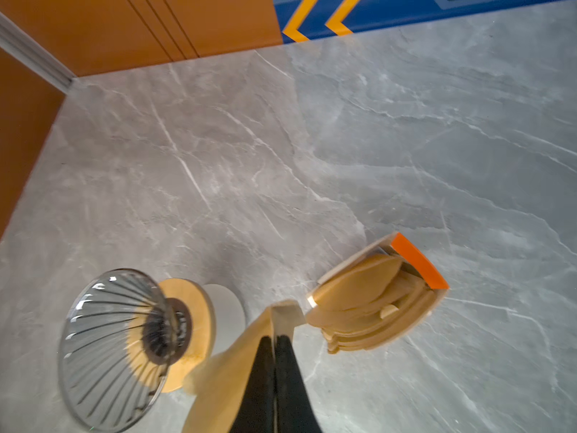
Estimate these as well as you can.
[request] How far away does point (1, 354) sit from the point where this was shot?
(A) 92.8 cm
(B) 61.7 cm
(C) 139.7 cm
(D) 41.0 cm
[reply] D
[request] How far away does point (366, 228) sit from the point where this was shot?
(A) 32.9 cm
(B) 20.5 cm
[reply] A
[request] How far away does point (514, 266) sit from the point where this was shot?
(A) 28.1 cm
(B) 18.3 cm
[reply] A
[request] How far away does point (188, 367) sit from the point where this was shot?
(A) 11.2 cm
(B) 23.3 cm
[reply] B
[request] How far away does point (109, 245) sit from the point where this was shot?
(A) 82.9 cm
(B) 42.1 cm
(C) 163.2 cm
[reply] B
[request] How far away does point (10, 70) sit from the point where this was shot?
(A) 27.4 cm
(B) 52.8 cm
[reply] B
